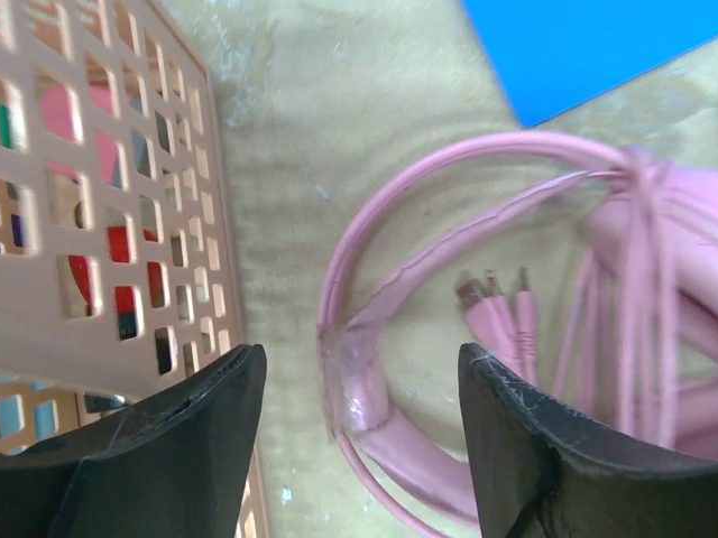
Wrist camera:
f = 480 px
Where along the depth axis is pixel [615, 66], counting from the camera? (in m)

about 0.238 m

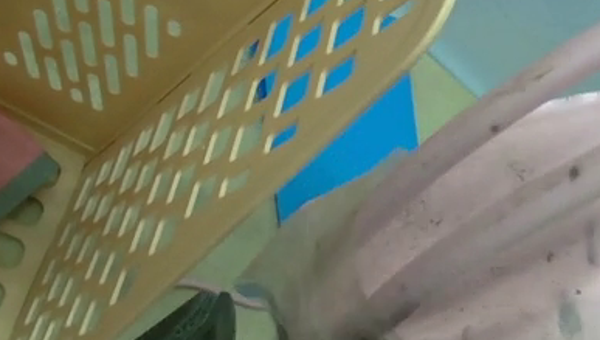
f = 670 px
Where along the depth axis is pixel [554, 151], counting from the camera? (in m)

about 0.091 m

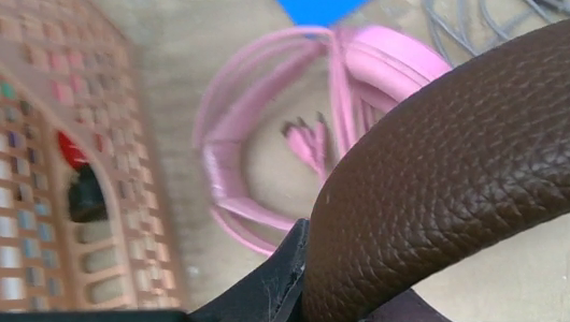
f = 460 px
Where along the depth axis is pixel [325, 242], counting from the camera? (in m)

about 0.077 m

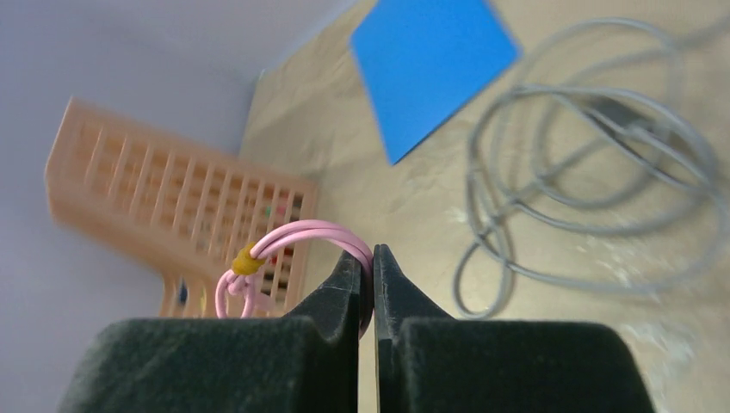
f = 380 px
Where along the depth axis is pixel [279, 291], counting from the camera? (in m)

about 0.450 m

